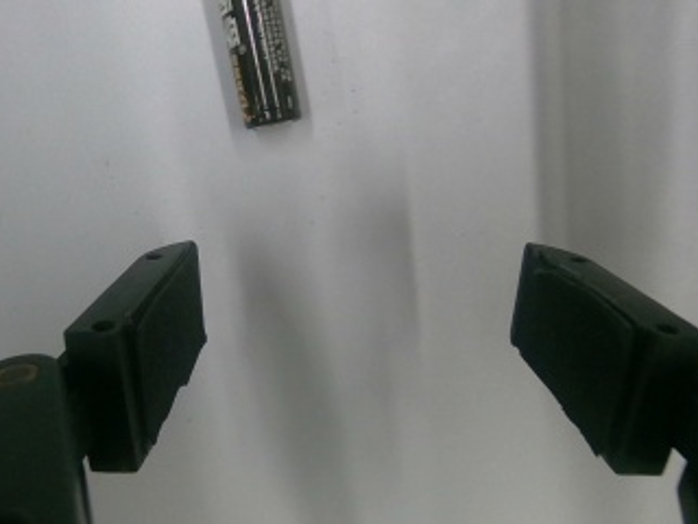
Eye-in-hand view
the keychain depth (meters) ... Not in this picture.
